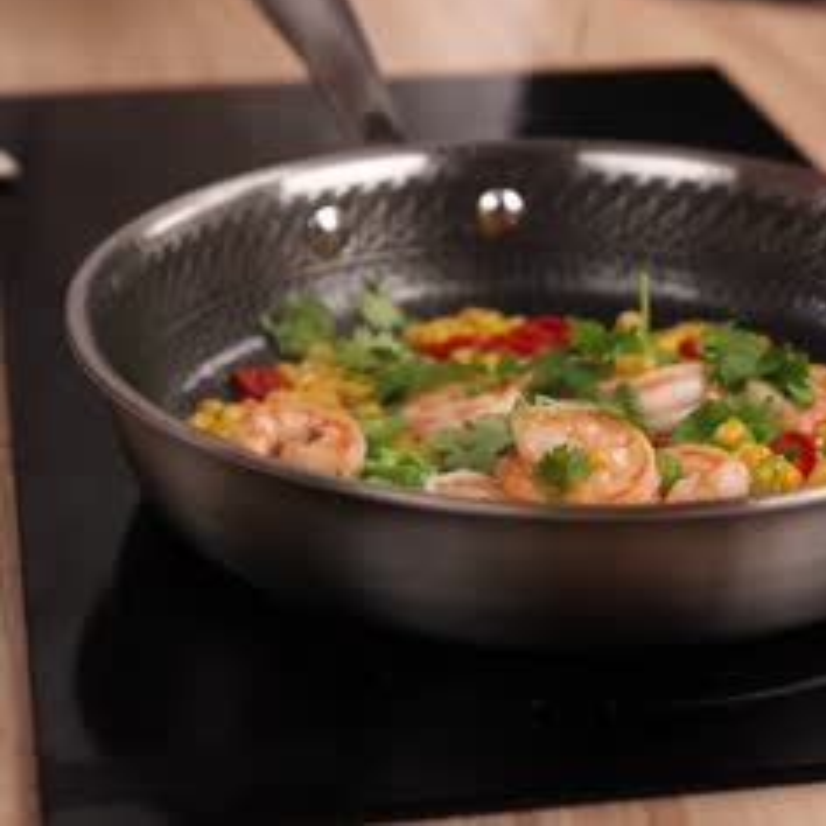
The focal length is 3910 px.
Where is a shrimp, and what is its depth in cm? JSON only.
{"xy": [589, 442], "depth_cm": 104.6}
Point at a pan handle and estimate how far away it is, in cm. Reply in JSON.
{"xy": [302, 5], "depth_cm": 139.5}
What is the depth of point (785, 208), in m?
1.238
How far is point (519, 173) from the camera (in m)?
1.276
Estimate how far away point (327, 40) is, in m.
1.375
